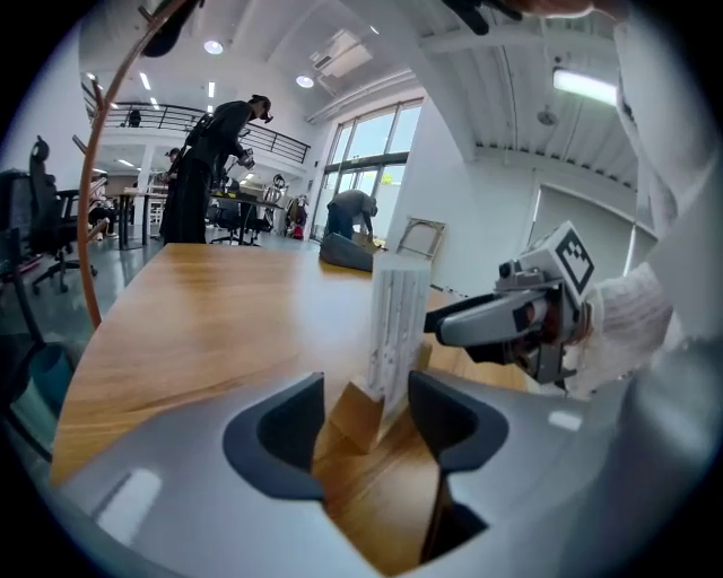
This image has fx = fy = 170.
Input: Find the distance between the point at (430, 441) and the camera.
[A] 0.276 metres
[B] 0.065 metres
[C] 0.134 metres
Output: [B]
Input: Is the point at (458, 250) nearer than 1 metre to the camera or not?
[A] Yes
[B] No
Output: [B]
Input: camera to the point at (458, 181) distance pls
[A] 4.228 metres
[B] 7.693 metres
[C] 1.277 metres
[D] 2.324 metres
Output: [D]
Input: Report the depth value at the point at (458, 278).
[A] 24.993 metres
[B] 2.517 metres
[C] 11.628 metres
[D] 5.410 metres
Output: [B]
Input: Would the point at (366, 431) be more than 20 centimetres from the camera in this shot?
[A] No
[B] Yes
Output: [A]
